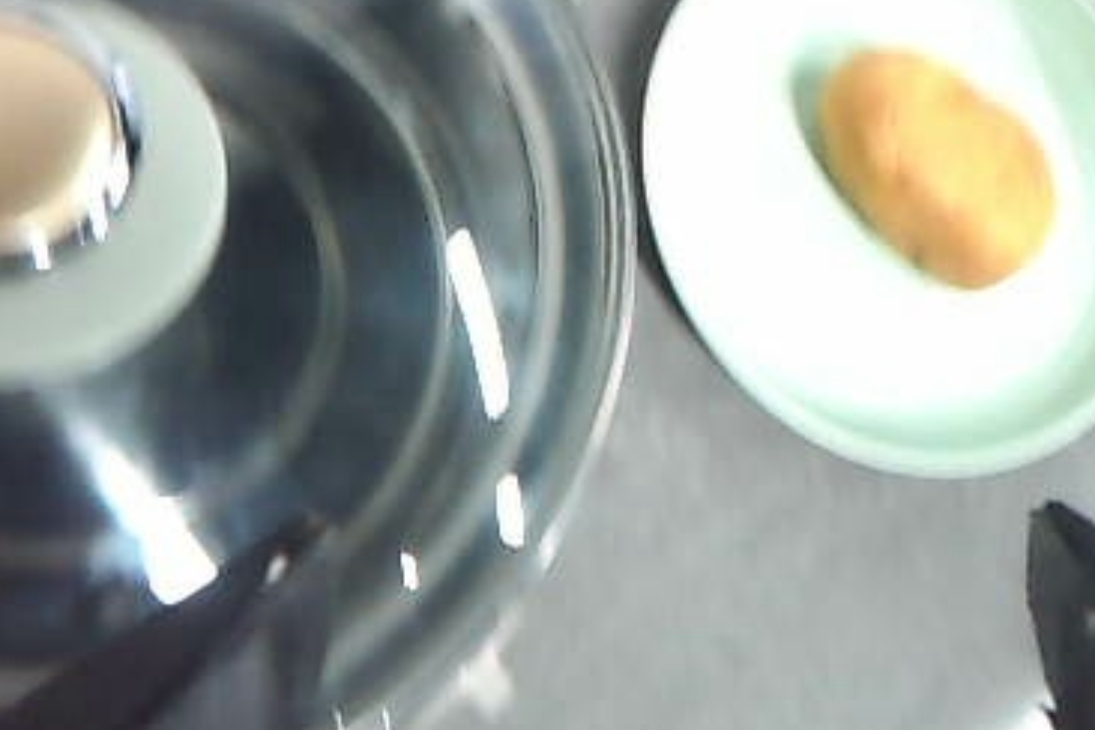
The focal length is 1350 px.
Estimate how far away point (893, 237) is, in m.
0.471
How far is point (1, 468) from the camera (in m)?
0.348
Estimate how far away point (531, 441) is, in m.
0.297
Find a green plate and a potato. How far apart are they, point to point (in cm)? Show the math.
Green plate: at (911, 372), depth ≈ 47.4 cm
Potato: at (931, 160), depth ≈ 45.0 cm
Offset across the image ≈ 7.3 cm
Depth offset = 47.4 - 45.0 = 2.4 cm
Total distance = sqrt(offset across the image^2 + depth offset^2) = sqrt(7.3^2 + 2.4^2) = 7.7 cm
